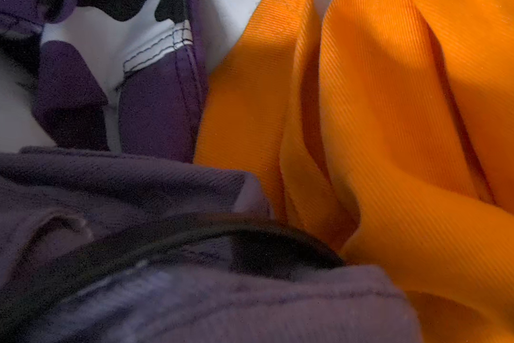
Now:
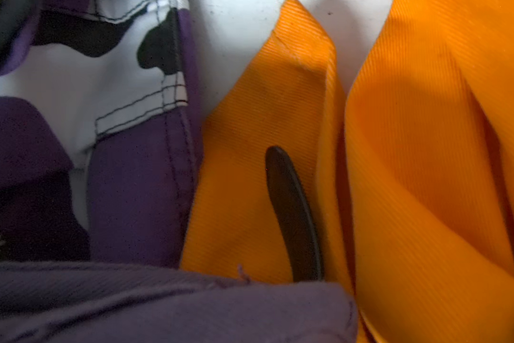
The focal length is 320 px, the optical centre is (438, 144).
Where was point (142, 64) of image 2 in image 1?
[158, 19]
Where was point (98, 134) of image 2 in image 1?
[125, 73]
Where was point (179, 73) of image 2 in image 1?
[186, 21]
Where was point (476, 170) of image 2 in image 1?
[421, 66]
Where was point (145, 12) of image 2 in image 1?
out of view
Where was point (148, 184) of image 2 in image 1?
[166, 107]
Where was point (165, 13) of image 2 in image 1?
out of view
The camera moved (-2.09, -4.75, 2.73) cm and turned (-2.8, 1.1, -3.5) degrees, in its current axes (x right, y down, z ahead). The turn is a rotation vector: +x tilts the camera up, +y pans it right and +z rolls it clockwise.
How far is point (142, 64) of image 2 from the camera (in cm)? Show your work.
Same point in image 1: (158, 19)
Lens distortion: small, but non-square pixels can throw off triangulation
Estimated depth ≈ 13.7 cm
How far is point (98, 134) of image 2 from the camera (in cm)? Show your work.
Same point in image 1: (125, 73)
Lens distortion: small
Without the rotation = (125, 73) rotated by (2.8, -1.1, 3.5) degrees = (114, 35)
Shift in y = 35 - 134 = -99 px
Pixels from centre = 35 - 144 = -109 px
Depth = (focal length × move down - pixels from centre × move ahead) / shift = (320 × (-4.75) - (-109) × 2.73) / (-99) = (-1520 - (-297.57)) / (-99) = -1222.43 / (-99) = 12.3 cm
